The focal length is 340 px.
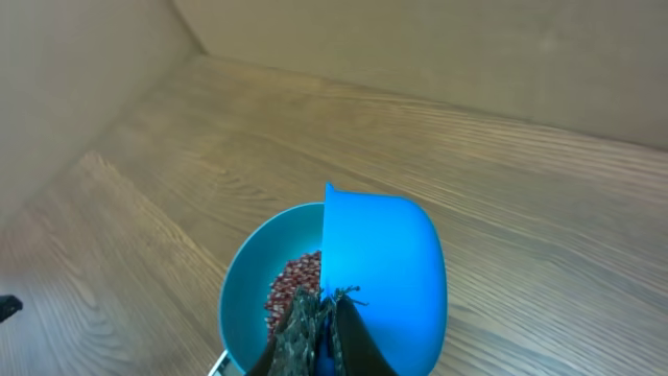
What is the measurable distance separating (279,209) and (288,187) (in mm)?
40

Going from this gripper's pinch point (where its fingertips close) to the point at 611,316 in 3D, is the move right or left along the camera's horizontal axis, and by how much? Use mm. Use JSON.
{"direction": "right", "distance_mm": 245}

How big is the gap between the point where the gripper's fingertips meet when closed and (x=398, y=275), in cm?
3.0

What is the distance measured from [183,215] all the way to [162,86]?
523mm

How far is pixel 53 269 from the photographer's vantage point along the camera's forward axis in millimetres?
609

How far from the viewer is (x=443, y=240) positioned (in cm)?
38.8

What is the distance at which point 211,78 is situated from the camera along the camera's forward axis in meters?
0.84

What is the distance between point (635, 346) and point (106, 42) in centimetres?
107.6

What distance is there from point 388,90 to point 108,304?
1.836ft

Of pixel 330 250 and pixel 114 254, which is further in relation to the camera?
pixel 114 254

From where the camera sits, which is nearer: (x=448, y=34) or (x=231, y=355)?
(x=231, y=355)

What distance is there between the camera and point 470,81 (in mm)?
456

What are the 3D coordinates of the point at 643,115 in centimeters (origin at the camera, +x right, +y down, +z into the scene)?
(32.5, -7.4, 34.9)

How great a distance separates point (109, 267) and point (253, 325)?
37.2cm

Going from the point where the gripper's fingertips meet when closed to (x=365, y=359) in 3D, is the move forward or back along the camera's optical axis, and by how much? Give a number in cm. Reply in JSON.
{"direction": "back", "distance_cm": 3.6}

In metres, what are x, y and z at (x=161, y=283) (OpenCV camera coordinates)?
(-0.252, 0.144, 0.499)

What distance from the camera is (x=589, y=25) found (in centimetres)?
32.2

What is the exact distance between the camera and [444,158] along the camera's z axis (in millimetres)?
455

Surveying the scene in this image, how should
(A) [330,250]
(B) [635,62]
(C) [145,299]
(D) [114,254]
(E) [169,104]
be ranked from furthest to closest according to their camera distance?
(E) [169,104]
(D) [114,254]
(C) [145,299]
(B) [635,62]
(A) [330,250]

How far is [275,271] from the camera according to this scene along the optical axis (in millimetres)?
375

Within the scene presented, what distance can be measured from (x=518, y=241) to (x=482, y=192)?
0.07m

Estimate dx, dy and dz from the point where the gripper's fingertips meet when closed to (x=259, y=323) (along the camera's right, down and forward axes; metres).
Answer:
(-0.072, 0.102, 0.244)

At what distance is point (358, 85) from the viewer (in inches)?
24.18

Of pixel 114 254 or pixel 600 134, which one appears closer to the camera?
pixel 600 134

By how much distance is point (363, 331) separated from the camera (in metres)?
0.07

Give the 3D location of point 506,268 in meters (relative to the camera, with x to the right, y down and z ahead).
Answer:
(0.180, 0.085, 0.346)

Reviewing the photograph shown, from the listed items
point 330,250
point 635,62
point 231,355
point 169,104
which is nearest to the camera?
point 330,250
